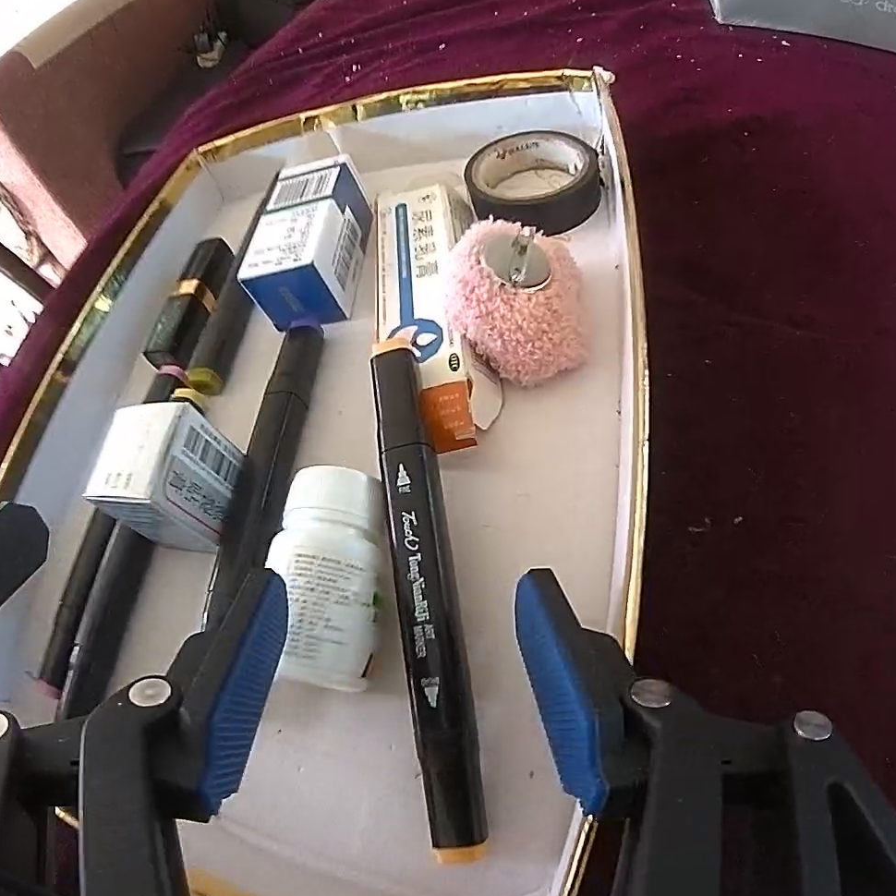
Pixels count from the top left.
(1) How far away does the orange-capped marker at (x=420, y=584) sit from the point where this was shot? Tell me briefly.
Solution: Looking through the camera, the orange-capped marker at (x=420, y=584) is about 13.7cm away.
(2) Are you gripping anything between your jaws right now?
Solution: No, my jaws are open and not gripping anything.
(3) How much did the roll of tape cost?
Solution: Can't tell from the photo.
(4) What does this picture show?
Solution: Your blue-padded gripper is over a white, gold-edged tray holding markers, small boxes, a white bottle, a roll of tape and a fluffy pink item, all on a dark red cloth.
